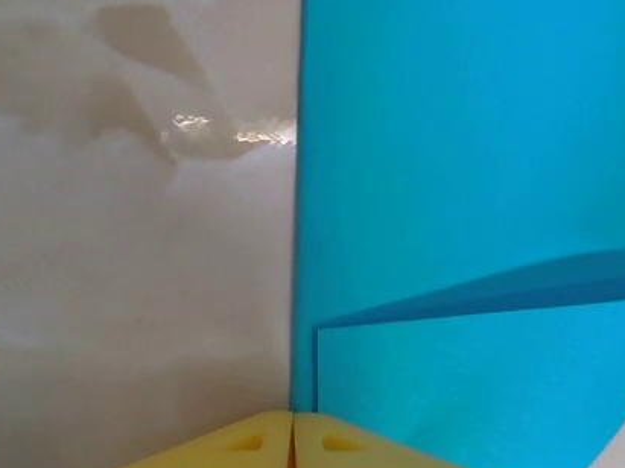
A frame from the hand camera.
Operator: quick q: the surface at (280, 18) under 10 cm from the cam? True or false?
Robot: true
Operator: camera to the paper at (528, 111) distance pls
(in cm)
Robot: around 10.2 cm
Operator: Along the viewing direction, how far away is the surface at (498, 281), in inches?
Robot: around 4.2 in
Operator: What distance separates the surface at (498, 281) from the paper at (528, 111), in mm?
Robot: around 30 mm
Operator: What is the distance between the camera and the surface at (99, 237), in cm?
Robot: around 7.8 cm
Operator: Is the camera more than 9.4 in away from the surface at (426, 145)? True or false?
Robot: false
